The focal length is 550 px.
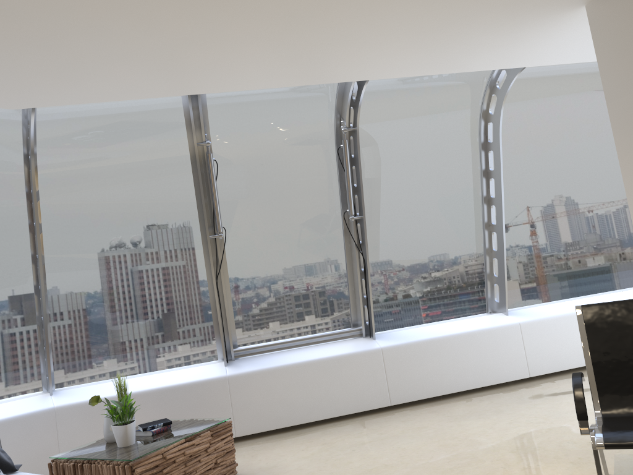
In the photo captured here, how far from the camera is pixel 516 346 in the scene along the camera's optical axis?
576 centimetres

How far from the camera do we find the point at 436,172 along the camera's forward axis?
590 centimetres

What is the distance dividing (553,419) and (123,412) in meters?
3.27

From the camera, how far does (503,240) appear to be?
586 centimetres

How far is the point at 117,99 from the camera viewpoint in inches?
159

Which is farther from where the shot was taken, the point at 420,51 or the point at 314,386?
the point at 314,386

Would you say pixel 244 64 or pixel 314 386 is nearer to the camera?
pixel 244 64

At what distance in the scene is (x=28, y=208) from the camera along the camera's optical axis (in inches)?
199

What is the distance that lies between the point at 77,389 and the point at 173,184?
215cm

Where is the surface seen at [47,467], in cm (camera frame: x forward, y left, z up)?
(478, 235, -200)

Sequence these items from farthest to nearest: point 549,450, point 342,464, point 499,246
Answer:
1. point 499,246
2. point 342,464
3. point 549,450

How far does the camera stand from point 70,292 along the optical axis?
5.29 metres

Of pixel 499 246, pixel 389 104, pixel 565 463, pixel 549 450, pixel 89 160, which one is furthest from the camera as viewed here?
pixel 499 246

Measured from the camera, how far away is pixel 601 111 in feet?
20.3

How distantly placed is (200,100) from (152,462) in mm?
2898

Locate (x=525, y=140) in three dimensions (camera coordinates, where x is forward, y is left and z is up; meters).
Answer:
(6.07, -2.32, 1.07)

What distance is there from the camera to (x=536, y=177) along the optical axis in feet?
20.2

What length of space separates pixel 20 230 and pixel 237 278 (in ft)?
6.75

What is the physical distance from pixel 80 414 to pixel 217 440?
5.39ft

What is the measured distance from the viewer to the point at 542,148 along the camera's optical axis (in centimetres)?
613

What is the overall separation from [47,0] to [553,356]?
5512 mm

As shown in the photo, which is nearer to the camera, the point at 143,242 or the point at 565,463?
the point at 565,463

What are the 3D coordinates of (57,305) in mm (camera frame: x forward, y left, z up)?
(5283, 2493, -658)
